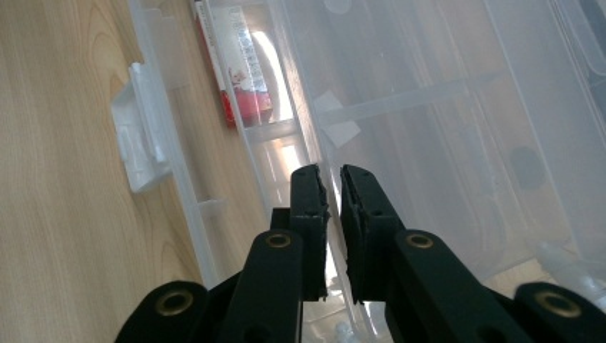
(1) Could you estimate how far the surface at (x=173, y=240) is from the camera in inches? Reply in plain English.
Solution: The camera's distance to the surface at (x=173, y=240) comes out to 10.1 in.
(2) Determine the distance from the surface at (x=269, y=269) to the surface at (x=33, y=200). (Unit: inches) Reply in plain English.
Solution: The surface at (x=269, y=269) and the surface at (x=33, y=200) sit about 10.6 in from each other.
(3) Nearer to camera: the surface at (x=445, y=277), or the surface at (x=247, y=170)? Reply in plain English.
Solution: For the surface at (x=445, y=277) versus the surface at (x=247, y=170), closer to the camera is the surface at (x=445, y=277).
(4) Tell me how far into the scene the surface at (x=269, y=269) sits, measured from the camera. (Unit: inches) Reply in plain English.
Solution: Relative to the camera, the surface at (x=269, y=269) sits at a depth of 2.5 in.
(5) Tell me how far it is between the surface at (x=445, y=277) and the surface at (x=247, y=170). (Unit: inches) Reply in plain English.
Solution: In the real scene, the surface at (x=445, y=277) and the surface at (x=247, y=170) are separated by 9.2 in, point to point.
